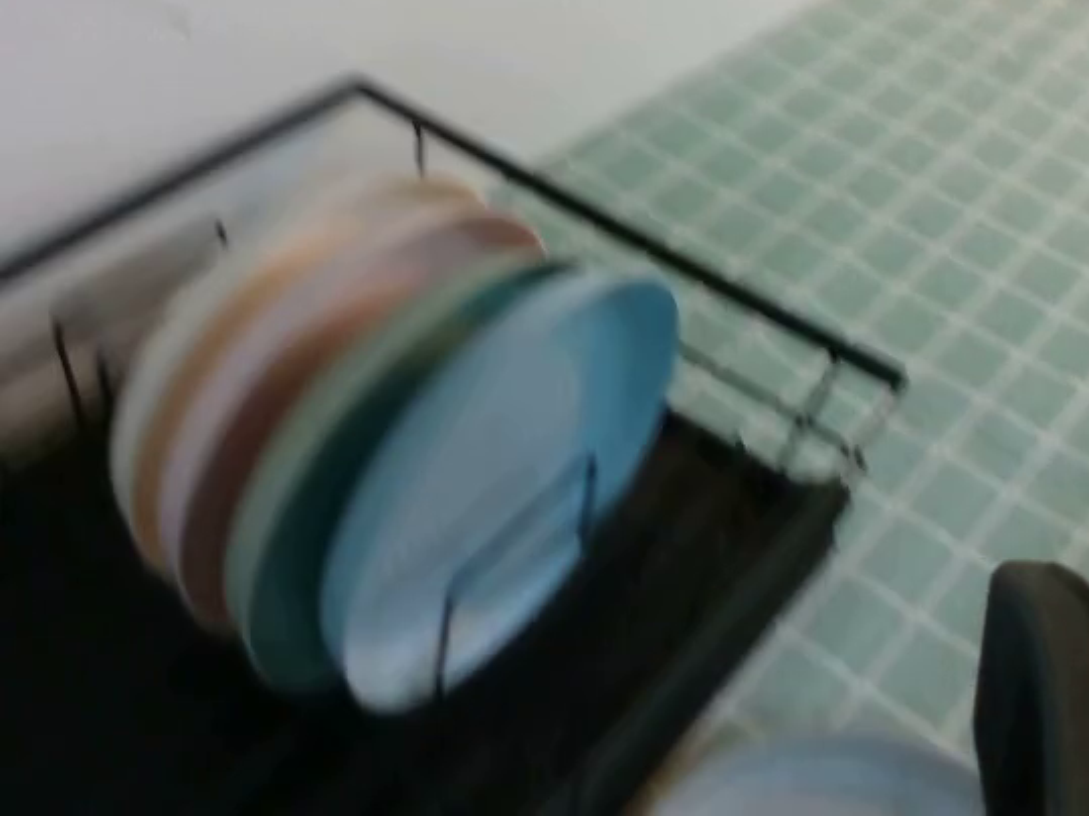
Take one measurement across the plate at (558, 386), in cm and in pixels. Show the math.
Actual span ~ 16.6 cm
Opposite edges: (352, 689), (629, 279)
Span in pixels = sqrt((629 - 352)**2 + (689 - 279)**2) = 495 px
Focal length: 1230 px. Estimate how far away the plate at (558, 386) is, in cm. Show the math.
Distance from the camera = focal length * actual span / span in pixels = 1230 * 16.6 / 495 = 41.2 cm
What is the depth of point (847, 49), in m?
0.866
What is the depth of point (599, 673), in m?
0.478
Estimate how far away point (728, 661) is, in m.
0.496
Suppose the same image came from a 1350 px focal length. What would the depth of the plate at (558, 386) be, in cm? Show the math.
Distance from the camera = focal length * actual span / span in pixels = 1350 * 16.6 / 495 = 45.3 cm
